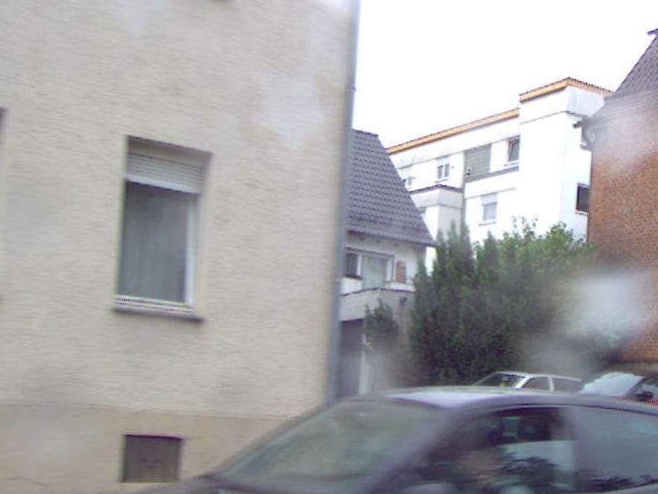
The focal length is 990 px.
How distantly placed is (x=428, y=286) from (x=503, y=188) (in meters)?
23.5

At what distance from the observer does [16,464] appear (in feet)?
27.2

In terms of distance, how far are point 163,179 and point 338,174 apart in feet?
5.95

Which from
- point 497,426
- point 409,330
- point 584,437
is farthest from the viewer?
point 409,330

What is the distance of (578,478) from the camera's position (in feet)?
16.8

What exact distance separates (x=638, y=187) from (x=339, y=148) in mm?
14219

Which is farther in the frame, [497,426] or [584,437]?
[584,437]

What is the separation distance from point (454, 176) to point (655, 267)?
27861mm

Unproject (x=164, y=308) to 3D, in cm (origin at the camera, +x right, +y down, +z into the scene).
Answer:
(-152, 55, 916)

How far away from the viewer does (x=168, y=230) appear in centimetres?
978

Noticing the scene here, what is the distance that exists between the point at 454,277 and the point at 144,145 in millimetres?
12860

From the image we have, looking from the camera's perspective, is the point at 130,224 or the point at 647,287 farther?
the point at 647,287

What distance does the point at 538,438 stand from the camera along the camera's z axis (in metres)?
5.12

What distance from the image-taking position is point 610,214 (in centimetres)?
2318

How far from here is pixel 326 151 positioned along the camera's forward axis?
1023 centimetres

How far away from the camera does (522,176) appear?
42.9m

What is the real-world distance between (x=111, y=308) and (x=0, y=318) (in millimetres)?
990

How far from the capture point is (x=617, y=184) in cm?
2319

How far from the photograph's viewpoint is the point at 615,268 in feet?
75.3

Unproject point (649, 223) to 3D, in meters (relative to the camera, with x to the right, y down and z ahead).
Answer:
(7.17, -0.46, 22.19)

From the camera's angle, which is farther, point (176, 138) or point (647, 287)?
point (647, 287)

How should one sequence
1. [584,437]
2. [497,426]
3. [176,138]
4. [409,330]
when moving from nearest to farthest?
[497,426] < [584,437] < [176,138] < [409,330]

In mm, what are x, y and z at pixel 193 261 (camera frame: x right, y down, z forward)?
(-1290, 140, 9534)
